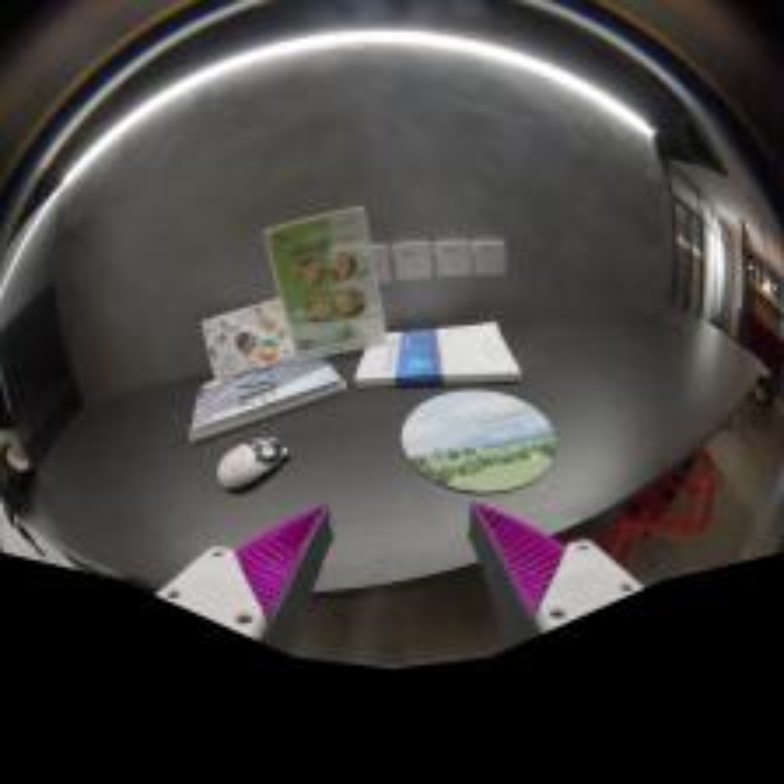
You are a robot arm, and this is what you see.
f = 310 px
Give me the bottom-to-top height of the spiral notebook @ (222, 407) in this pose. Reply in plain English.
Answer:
It's 2.4 centimeters tall.
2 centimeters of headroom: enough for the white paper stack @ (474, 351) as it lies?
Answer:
No.
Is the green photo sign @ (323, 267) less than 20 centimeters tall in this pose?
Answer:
No.
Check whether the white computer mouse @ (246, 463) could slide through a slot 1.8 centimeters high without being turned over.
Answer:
No.
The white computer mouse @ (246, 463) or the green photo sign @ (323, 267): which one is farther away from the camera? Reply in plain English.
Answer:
Farther: the green photo sign
